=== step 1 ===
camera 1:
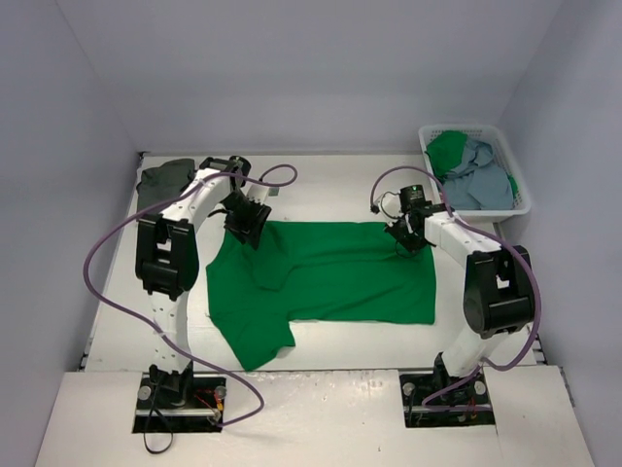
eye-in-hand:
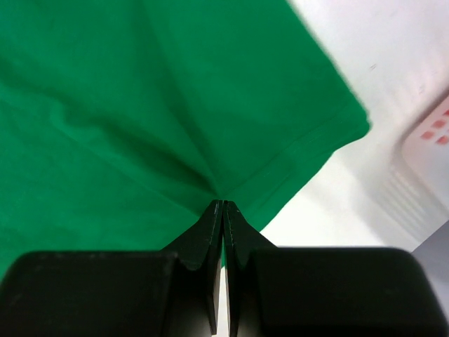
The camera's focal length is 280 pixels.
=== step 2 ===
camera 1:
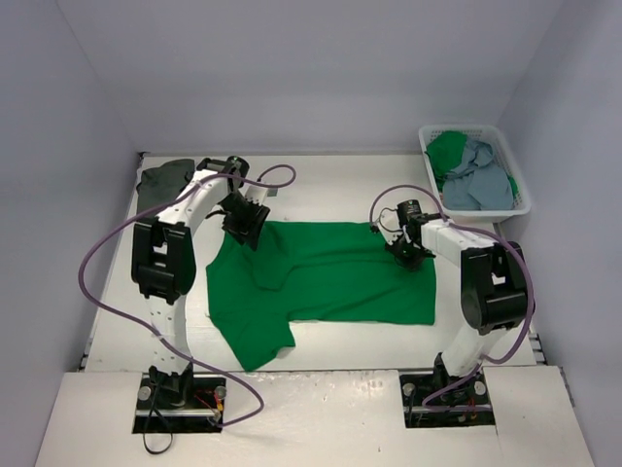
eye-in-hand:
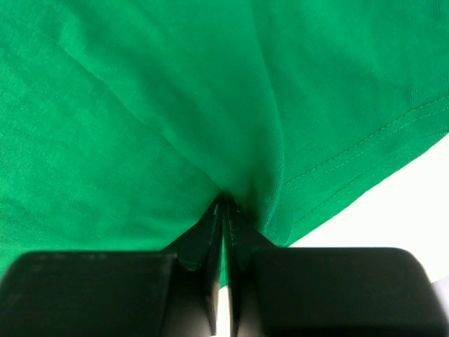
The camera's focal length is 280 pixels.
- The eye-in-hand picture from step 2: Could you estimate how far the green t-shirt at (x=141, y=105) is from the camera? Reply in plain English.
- Roughly 10.6 centimetres.
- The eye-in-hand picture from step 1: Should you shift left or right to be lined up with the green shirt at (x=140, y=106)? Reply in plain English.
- Left!
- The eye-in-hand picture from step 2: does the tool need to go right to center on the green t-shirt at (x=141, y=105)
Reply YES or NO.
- NO
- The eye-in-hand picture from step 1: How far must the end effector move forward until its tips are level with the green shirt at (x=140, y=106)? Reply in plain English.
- About 4.2 centimetres, forward only.
